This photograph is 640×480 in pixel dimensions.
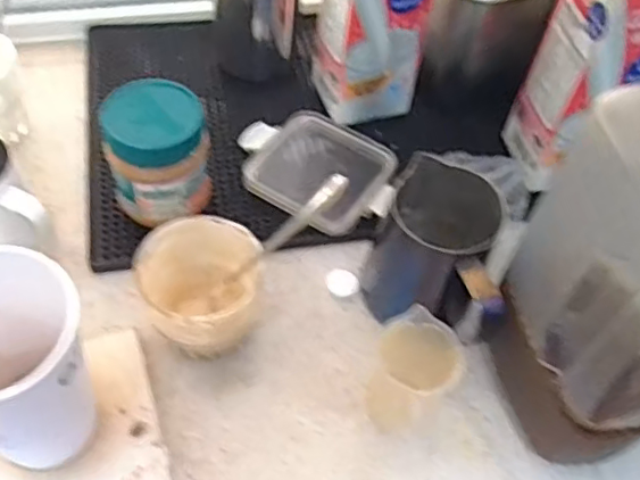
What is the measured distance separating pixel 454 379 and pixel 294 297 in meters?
0.15

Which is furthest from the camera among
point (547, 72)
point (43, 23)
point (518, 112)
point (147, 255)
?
point (43, 23)

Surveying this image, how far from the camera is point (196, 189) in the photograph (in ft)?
1.67

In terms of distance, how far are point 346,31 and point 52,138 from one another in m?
0.28

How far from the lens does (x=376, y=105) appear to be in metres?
0.61

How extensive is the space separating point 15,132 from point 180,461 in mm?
329

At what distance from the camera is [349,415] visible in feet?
1.55

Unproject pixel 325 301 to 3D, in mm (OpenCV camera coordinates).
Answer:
(4, 48, 520)

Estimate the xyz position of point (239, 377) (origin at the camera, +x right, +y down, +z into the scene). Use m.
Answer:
(-0.058, 0.098, 0.478)

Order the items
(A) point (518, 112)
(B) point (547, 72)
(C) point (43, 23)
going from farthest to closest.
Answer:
(C) point (43, 23) → (A) point (518, 112) → (B) point (547, 72)

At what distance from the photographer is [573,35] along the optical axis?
19.50 inches

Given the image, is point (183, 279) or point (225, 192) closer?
point (183, 279)

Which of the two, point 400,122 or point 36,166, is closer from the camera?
point 36,166

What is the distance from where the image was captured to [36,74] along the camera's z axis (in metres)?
0.65

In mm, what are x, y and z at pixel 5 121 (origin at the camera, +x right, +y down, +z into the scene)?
(-276, -104, 580)

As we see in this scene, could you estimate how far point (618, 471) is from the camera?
46.5 cm

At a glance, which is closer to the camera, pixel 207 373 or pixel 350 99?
pixel 207 373

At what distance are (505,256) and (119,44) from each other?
44.1 centimetres

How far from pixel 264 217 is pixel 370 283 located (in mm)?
110

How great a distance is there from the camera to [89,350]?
46.0 cm

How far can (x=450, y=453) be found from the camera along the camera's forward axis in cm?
46.6

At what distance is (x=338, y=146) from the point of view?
60.1 centimetres

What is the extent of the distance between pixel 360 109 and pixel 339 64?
4.9 centimetres
